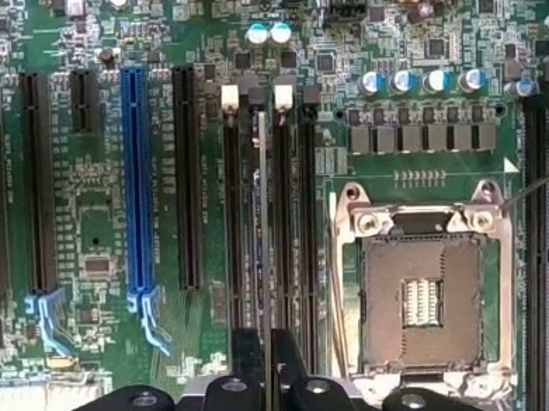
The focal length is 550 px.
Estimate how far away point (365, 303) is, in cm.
22.9
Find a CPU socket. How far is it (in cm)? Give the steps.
Position in the image: (419, 299)
Endpoints: (331, 292), (513, 288)
Apparent size = sqrt((513 - 331)^2 + (292 - 288)^2) = 182 px
Physical size: about 7.7 cm
Distance from the camera = focal length * physical size / apparent size = 550 * 7.7 / 182 = 23.3 cm
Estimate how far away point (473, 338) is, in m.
0.230
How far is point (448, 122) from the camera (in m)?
0.226
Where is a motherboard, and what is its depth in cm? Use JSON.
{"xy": [96, 169], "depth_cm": 22.9}
